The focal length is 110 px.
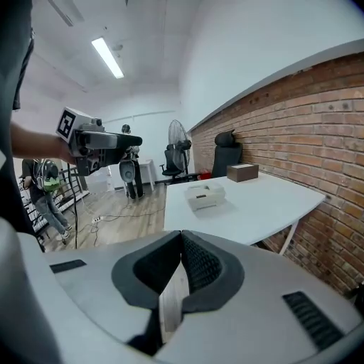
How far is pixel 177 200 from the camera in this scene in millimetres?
577

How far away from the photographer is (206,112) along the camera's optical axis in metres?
1.428

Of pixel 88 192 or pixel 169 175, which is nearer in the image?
pixel 169 175

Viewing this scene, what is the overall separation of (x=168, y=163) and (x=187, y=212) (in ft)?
9.126

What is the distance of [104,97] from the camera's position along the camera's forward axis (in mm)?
2435

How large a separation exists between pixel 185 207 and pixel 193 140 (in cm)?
272.3

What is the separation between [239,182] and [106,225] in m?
2.069

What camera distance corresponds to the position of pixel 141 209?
2015 millimetres

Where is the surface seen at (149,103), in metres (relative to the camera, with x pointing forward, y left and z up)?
(2.771, 1.013, 2.414)

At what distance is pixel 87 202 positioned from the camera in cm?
252.8

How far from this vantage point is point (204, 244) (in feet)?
0.264

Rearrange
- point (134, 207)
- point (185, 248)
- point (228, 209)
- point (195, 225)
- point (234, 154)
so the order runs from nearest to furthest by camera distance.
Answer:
point (185, 248) → point (195, 225) → point (228, 209) → point (234, 154) → point (134, 207)

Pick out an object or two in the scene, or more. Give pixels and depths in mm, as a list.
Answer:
- telephone (205, 195): 423 mm

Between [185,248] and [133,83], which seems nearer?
[185,248]

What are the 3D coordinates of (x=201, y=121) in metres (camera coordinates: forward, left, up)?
(1.755, -0.354, 1.090)

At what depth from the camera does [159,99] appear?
2790 mm

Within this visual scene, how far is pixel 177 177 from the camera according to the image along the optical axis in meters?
3.280

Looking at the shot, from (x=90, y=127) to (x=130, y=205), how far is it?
236.7 cm
